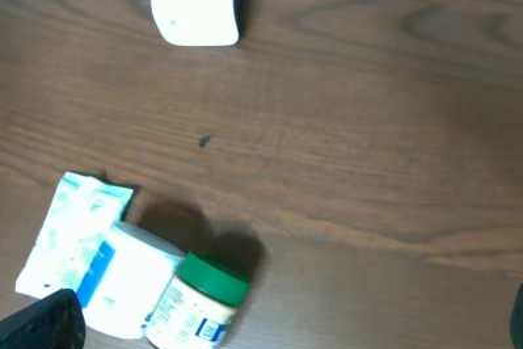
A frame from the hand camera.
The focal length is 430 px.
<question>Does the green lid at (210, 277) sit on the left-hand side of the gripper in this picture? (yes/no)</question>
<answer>yes</answer>
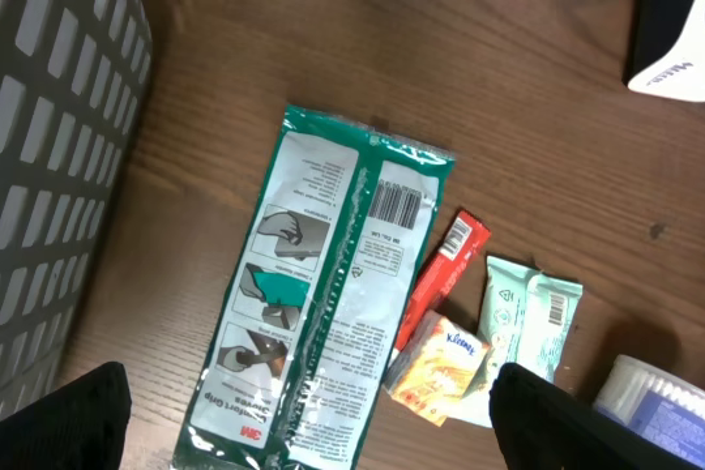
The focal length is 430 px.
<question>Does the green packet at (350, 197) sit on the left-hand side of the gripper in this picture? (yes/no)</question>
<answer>no</answer>
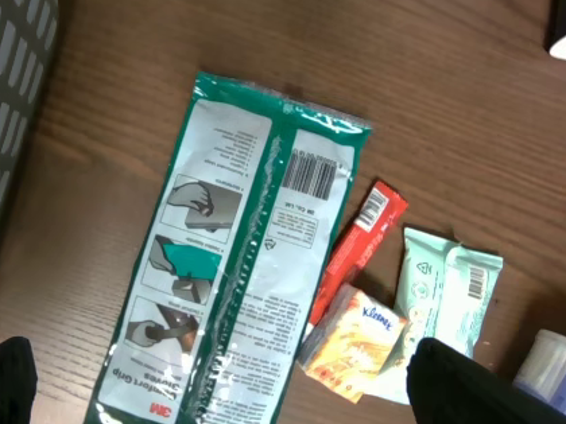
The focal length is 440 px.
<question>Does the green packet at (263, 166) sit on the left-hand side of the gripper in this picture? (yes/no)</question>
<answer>no</answer>
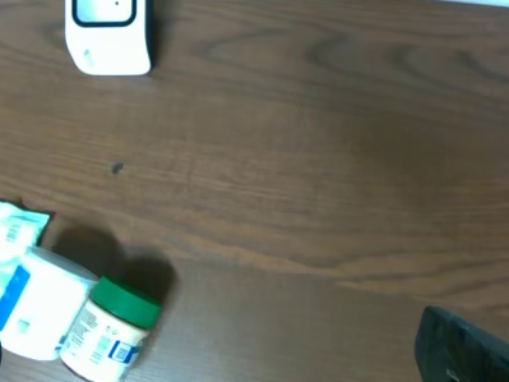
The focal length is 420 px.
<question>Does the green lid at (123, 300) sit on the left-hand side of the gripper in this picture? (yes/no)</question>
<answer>yes</answer>
